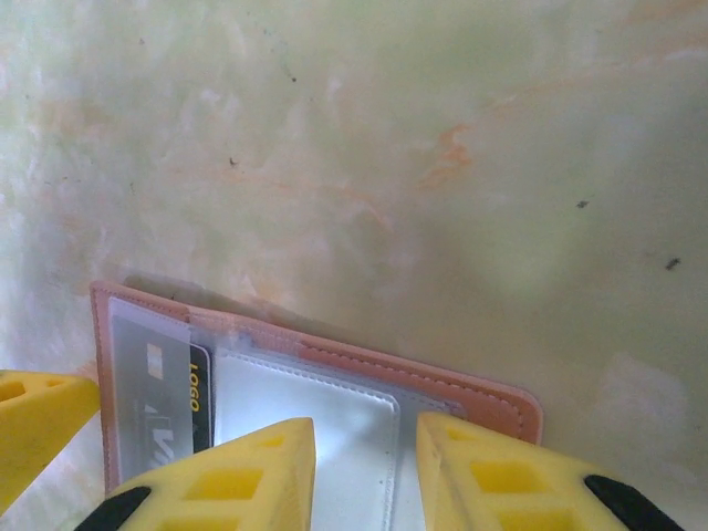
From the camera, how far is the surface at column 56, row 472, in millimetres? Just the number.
220
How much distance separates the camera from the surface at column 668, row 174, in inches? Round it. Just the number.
3
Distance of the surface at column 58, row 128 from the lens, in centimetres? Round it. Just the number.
18
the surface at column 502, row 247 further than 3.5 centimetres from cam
yes
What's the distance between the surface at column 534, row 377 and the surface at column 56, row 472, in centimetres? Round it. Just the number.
25
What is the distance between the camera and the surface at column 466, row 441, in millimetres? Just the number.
76
